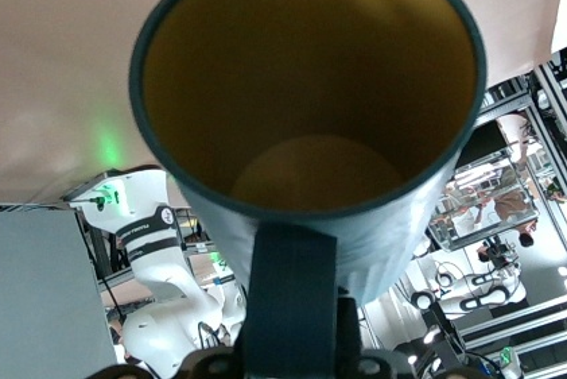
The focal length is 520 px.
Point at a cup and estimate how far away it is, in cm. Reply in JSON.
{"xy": [307, 74], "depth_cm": 17.7}
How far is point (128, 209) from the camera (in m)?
1.11
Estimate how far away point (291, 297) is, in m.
0.10
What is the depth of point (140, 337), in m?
1.00
